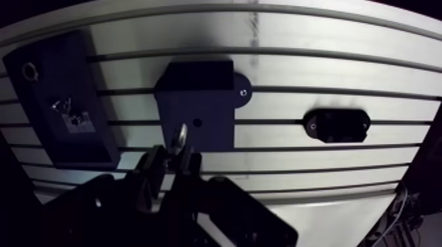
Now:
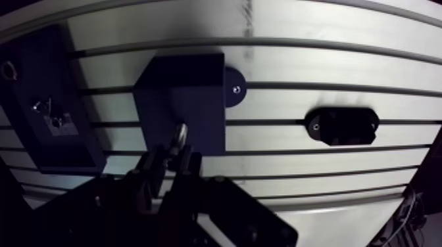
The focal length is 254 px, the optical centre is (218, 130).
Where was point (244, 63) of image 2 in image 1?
[250, 69]
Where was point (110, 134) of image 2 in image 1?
[125, 131]
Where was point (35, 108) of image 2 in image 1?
[54, 106]
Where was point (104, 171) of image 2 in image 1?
[119, 167]
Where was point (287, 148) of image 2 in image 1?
[287, 145]
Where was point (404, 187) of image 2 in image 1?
[396, 183]
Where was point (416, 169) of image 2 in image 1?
[407, 166]
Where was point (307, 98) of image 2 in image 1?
[305, 101]
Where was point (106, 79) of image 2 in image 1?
[124, 81]
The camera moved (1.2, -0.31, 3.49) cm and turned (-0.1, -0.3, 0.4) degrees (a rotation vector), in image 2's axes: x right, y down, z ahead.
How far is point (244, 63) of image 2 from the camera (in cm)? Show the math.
Match in image 1: (250, 69)
Lens distortion: small
Corrected for the turn = (250, 69) rotated by (0.1, 0.3, -0.4) degrees = (251, 68)
Parallax in x = 251 − 244 = 7 px, too small to triangulate
Depth ≈ 25.2 cm
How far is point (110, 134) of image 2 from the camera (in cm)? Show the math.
Match in image 1: (125, 131)
Lens distortion: too large to triangulate
Depth ≈ 31.7 cm
